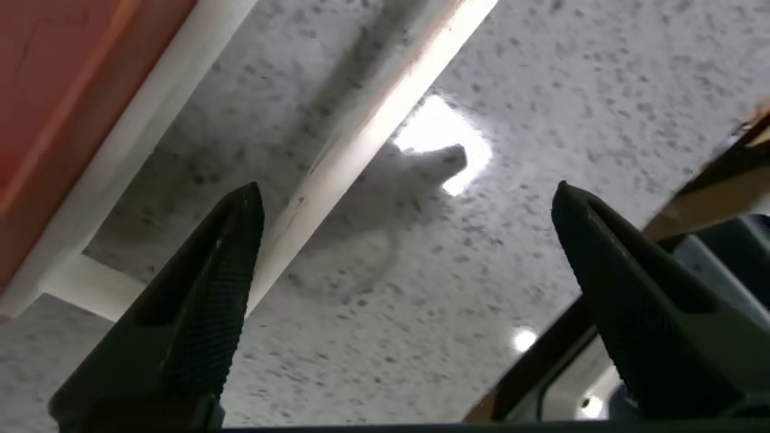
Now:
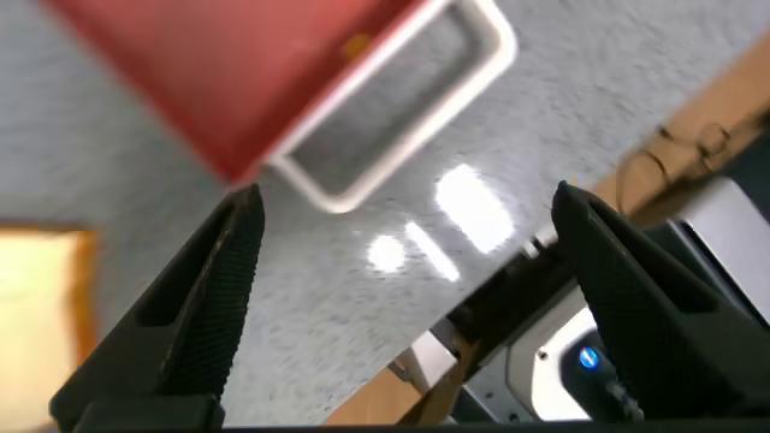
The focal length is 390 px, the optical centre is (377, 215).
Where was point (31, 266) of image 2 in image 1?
out of view
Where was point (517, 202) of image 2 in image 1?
[556, 253]
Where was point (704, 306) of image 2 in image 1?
on the gripper
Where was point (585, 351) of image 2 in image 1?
hidden
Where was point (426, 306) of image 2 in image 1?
[438, 410]
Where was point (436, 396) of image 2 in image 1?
out of view
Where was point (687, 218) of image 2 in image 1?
[767, 209]
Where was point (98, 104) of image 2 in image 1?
out of view
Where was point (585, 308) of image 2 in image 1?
hidden
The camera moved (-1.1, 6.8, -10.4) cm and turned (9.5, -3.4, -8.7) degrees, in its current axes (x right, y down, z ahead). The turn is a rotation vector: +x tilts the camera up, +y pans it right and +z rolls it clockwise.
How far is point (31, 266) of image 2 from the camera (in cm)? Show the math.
Match in image 1: out of view, so can't triangulate
Depth: about 22.3 cm
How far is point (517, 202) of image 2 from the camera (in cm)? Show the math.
Match in image 1: (556, 253)
Lens distortion: small
Without the rotation = (556, 253) rotated by (-9.5, 3.4, 8.7) degrees = (579, 353)
Parallax in y = 353 - 202 = 151 px
Pixels from centre = 353 - 215 = 138 px
Depth = (focal length * move down - pixels from centre * move ahead) / parallax = (390 * 6.8 - 138 * (-10.4)) / 151 = (2652 - (-1435.2)) / 151 = 4087.2 / 151 = 27.1 cm
